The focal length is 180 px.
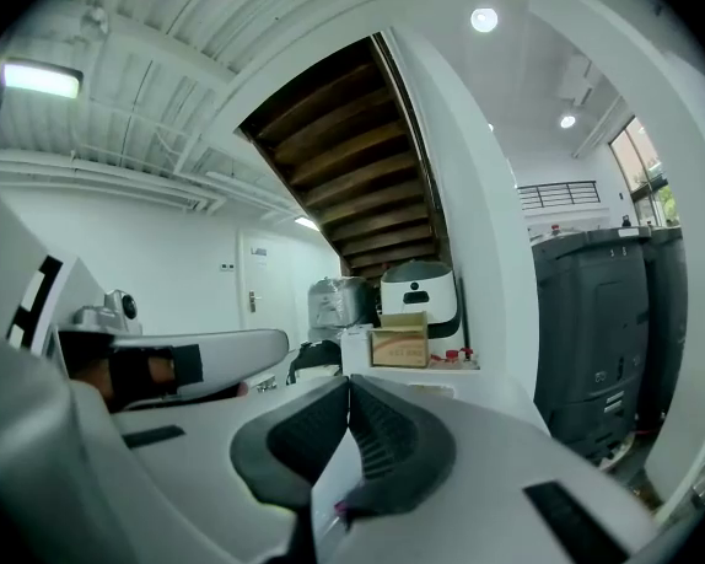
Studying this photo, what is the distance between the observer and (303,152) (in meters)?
1.46

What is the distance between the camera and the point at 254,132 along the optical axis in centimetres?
128.6

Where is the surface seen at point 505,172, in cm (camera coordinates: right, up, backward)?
(42.3, 30.4, -38.5)

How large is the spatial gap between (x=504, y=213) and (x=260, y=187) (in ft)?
7.93

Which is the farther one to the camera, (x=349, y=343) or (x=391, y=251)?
(x=391, y=251)

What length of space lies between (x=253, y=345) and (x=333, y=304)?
1444 mm

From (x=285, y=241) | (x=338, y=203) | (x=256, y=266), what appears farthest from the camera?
(x=285, y=241)

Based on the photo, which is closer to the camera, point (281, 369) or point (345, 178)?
point (345, 178)

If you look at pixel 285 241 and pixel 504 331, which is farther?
pixel 285 241

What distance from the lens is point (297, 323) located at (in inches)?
132.32

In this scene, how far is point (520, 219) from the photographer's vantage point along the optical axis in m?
0.38

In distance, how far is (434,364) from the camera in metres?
0.88

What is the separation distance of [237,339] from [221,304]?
2.68 meters

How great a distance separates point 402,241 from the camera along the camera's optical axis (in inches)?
82.17

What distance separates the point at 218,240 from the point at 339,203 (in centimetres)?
175.4

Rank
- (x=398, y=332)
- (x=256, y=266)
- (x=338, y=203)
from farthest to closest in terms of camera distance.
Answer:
(x=256, y=266)
(x=338, y=203)
(x=398, y=332)

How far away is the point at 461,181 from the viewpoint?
0.68 m

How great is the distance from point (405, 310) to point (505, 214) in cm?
85.4

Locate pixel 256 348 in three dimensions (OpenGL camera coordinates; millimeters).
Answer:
(-56, -38, -97)

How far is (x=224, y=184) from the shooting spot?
1696 millimetres

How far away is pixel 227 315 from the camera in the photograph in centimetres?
222.5

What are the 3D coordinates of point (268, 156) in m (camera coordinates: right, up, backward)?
(-0.770, 1.152, -1.435)

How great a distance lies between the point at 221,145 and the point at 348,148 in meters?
1.13
